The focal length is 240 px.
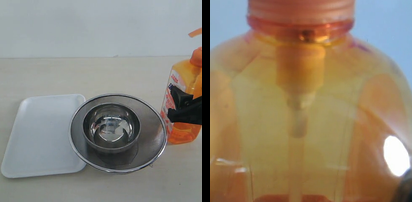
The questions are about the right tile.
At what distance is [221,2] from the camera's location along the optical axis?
17.85 inches

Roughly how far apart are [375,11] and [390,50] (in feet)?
0.266

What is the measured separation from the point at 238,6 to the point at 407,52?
0.332 metres

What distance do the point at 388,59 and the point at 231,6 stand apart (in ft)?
1.055

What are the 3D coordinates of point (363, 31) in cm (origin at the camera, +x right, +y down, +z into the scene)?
(9.7, -12.9, 45.1)

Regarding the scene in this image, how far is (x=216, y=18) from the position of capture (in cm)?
47.3

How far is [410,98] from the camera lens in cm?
46.4

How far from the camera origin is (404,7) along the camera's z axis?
42.1cm

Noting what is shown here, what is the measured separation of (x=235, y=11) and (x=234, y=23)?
2.4cm

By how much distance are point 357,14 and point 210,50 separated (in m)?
0.315

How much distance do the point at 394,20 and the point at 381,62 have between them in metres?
0.081

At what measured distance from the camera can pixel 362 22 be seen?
0.443 meters

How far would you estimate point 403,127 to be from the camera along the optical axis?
39.9 cm

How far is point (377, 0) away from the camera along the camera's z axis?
42.0 centimetres

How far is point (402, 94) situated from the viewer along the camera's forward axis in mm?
465

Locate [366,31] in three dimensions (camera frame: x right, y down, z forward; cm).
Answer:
(10.2, -12.8, 45.0)

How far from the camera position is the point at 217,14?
468 mm

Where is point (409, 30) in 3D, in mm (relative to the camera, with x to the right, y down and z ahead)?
(175, -125, 440)
